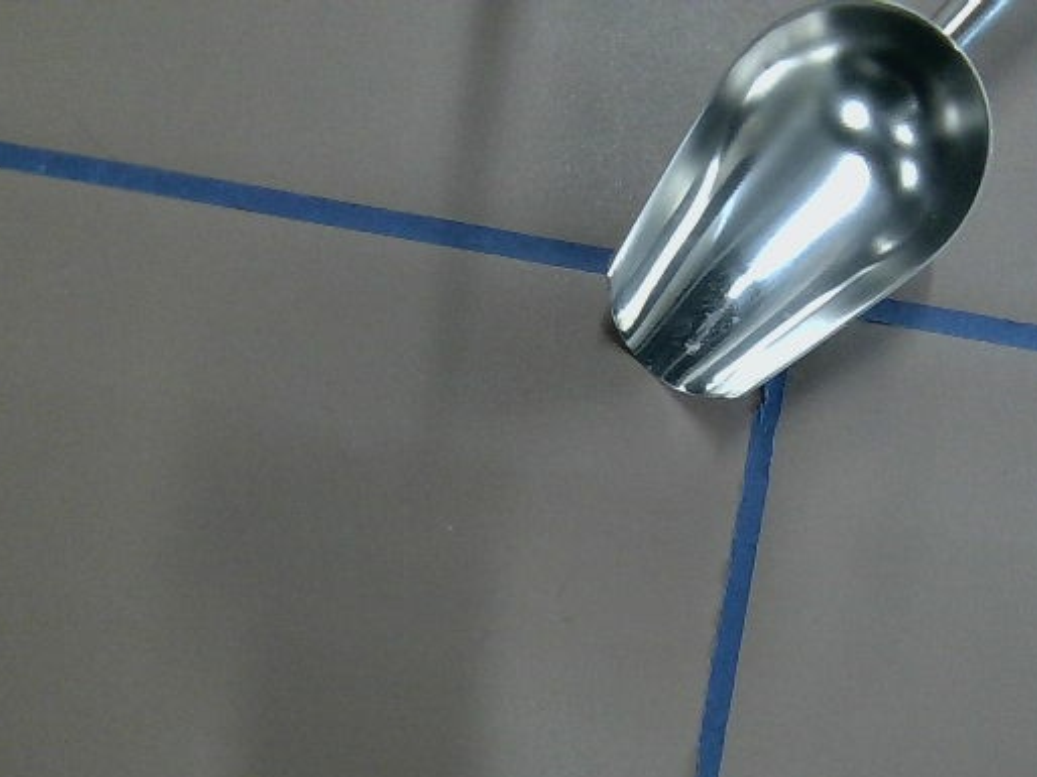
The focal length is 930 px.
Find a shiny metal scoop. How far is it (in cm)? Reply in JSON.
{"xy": [826, 172], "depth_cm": 33.8}
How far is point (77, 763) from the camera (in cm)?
35.8
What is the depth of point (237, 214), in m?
0.359
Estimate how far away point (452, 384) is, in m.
0.362
